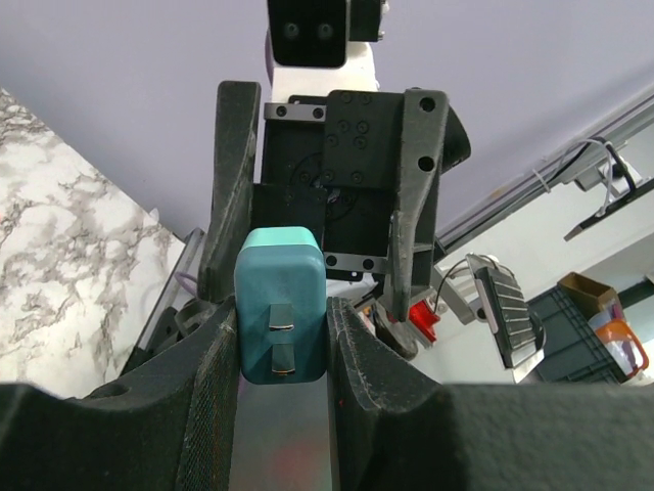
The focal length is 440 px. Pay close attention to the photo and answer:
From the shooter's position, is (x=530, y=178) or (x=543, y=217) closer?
(x=530, y=178)

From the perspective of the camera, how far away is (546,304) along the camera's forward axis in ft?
8.523

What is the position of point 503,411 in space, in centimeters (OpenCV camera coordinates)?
(1.3, 1.2, 3.3)

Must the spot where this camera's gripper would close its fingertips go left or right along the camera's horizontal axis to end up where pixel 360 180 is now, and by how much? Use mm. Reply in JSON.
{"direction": "right", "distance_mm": 31}

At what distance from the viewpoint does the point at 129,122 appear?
69.5cm

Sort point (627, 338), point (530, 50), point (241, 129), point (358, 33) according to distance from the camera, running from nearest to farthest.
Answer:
point (241, 129) → point (358, 33) → point (530, 50) → point (627, 338)

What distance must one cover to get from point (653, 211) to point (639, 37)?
224.0cm

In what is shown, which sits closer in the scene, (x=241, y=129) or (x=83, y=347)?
(x=241, y=129)

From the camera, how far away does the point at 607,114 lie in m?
0.691

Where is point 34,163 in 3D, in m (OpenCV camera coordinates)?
(-0.399, -0.112, 0.583)

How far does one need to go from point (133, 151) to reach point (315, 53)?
1.891ft

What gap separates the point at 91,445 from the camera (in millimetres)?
44

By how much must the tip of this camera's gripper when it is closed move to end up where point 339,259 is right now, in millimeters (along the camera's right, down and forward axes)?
(20, -13, 88)

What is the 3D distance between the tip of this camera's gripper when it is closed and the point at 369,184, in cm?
10.2

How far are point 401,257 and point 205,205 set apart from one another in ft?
2.164

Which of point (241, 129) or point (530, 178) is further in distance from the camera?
point (530, 178)

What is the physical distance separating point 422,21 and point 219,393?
2.110ft

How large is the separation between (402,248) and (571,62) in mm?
637

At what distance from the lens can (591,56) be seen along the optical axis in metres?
0.646

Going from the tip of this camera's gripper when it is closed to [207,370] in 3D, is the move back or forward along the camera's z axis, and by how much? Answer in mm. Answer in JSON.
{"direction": "back", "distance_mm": 63}

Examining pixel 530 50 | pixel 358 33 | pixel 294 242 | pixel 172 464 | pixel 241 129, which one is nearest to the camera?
pixel 172 464

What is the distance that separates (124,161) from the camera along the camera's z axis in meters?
0.726

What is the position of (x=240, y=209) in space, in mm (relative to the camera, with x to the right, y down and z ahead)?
(-38, -16, 191)

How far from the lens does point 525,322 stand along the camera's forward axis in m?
0.772

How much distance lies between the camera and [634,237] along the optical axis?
251.3cm

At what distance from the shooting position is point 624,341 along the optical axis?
2332mm

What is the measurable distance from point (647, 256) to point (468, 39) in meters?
2.673
